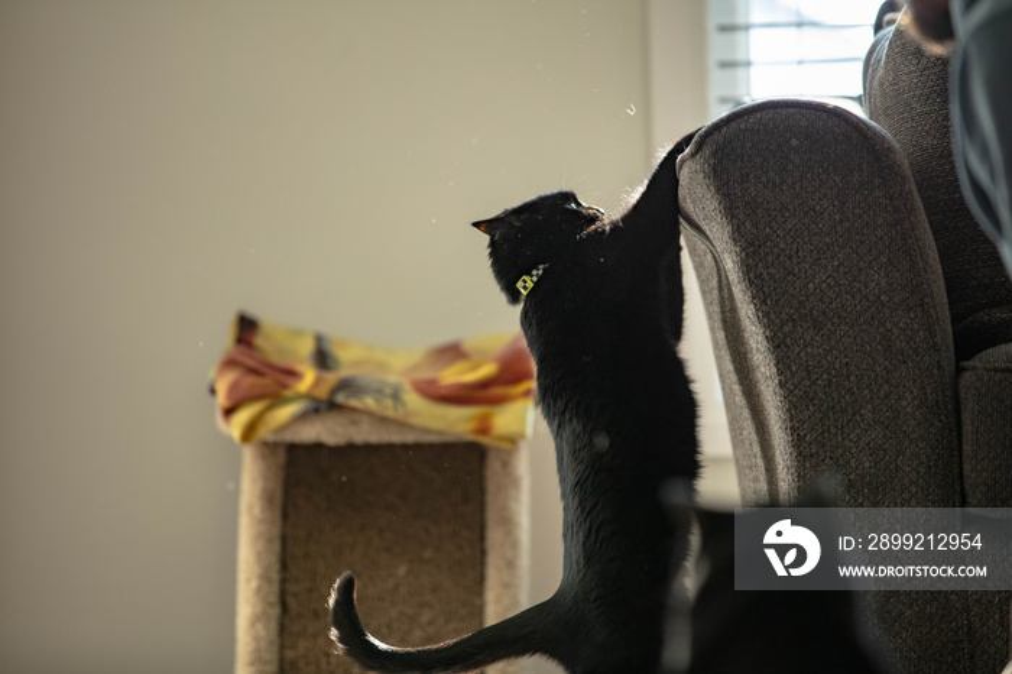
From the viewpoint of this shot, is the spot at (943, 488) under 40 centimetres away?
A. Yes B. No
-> B
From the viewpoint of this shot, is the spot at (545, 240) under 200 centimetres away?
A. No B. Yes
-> B
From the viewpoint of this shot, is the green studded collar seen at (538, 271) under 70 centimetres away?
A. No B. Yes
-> A
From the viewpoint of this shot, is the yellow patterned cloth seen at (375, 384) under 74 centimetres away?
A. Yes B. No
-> B
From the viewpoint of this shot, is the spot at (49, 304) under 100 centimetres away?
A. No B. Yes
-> A
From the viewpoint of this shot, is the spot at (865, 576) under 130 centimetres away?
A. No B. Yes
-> B
